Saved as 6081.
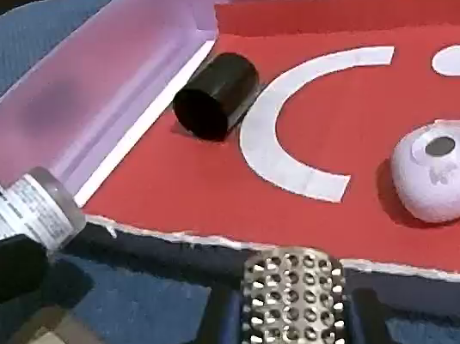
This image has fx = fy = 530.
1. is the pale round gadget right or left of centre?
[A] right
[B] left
[A] right
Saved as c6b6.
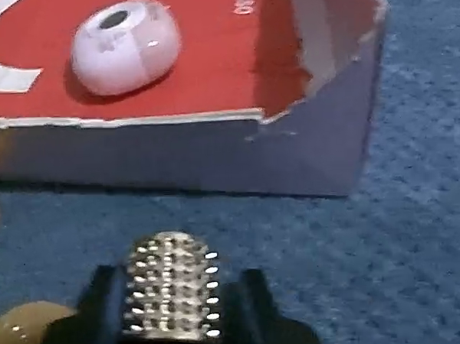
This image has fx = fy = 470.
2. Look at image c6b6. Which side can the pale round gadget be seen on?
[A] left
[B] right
[A] left
